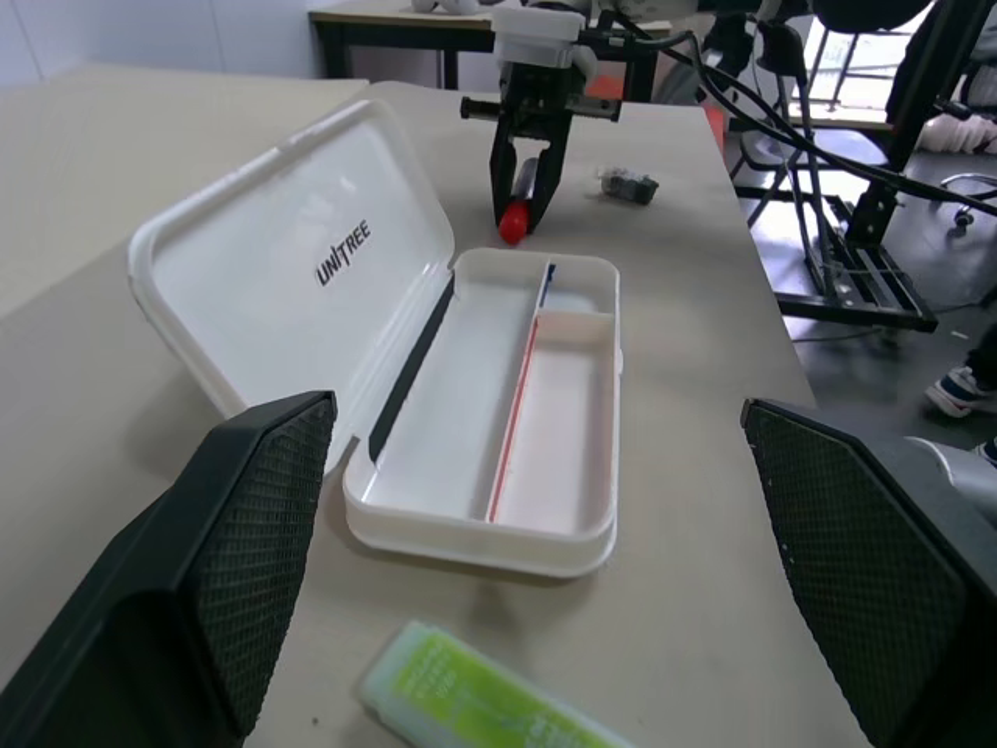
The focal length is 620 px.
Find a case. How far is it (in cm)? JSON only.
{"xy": [306, 273], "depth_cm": 23.1}
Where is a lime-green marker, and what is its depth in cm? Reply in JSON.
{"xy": [433, 689], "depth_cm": 14.7}
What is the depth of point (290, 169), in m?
0.233
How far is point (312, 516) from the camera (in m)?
0.091
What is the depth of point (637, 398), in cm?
26.1
